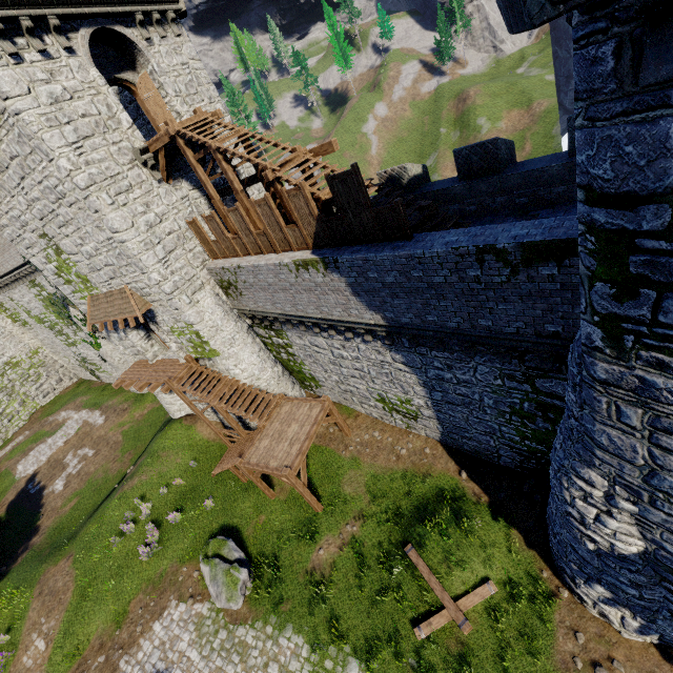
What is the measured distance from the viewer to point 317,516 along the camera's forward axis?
15312mm

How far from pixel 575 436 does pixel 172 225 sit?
55.6 feet

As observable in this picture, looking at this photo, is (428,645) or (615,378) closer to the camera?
(615,378)

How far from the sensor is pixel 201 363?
19234mm

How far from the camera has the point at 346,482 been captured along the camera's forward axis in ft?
52.6

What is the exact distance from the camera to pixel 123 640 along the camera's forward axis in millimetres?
14836

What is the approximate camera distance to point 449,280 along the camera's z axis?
834cm

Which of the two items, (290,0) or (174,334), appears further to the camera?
(290,0)

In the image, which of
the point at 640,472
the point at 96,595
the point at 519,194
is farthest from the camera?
the point at 96,595

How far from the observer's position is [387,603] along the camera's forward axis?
11.9 m

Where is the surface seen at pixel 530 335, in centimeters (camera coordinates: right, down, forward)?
(461, -1, 800)

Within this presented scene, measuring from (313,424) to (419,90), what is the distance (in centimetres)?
7438

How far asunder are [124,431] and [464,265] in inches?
1219

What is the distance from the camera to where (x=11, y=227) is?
56.2 ft

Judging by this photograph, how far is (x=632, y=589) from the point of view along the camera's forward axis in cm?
816

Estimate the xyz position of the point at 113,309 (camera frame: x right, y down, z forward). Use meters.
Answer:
(-11.70, -1.40, 17.62)

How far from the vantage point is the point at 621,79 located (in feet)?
10.3

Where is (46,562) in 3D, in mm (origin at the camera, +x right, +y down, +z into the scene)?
(-16788, 13071, 19500)

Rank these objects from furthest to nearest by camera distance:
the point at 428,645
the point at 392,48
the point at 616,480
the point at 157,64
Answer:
the point at 392,48 > the point at 157,64 > the point at 428,645 > the point at 616,480

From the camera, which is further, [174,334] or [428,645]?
[174,334]

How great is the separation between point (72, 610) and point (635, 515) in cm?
2339

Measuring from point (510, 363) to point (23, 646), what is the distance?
25.0m

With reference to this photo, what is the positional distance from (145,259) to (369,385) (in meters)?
11.4
